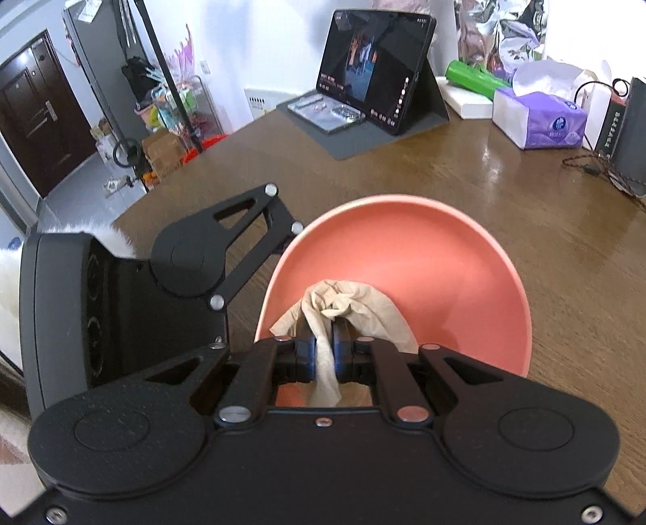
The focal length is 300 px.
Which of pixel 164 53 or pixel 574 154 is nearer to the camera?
pixel 574 154

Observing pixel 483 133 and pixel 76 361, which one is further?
pixel 483 133

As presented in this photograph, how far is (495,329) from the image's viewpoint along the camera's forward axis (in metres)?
0.137

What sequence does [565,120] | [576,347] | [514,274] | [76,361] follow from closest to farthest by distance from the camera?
[76,361]
[514,274]
[576,347]
[565,120]

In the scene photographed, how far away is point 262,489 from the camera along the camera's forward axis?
36 mm

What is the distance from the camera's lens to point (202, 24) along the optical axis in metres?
1.099

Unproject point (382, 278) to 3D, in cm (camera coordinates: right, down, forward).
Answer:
(3.3, 1.3, 16.9)

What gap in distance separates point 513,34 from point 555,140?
23.5 centimetres

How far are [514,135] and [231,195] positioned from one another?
43.8 cm

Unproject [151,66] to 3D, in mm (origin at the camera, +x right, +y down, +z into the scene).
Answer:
(-1302, -1416, 1653)

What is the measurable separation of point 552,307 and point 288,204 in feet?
1.036

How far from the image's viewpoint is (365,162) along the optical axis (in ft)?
1.295

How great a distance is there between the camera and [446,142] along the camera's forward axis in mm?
400

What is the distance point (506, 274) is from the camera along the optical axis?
0.126 metres

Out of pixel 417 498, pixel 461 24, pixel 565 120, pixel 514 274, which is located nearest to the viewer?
pixel 417 498

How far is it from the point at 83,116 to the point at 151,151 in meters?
2.678

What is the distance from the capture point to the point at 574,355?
0.182m

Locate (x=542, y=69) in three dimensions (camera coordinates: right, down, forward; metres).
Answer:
(0.325, -0.277, 0.295)

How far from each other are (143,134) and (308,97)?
234.3cm

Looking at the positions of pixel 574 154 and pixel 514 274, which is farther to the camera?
pixel 574 154

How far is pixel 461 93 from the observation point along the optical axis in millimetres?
445

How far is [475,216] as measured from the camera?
0.986 feet

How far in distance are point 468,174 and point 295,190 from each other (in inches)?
8.95
